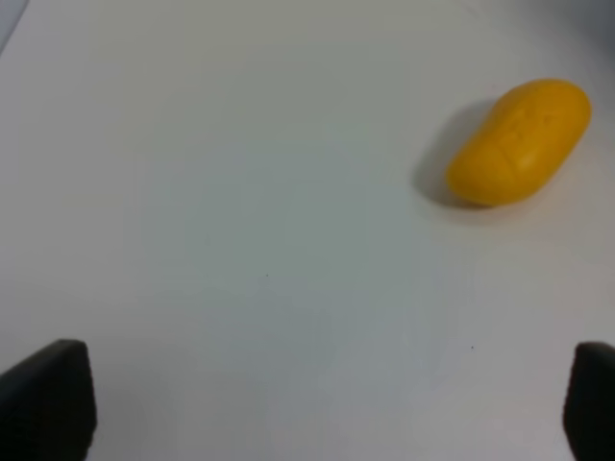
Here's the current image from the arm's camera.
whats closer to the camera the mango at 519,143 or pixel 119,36 the mango at 519,143
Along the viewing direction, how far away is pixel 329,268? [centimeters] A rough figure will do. 40 cm
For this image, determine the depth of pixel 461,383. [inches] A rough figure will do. 14 in
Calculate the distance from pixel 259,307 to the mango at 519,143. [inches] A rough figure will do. 8 in
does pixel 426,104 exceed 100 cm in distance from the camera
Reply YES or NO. NO
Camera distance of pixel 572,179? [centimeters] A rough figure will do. 44 cm
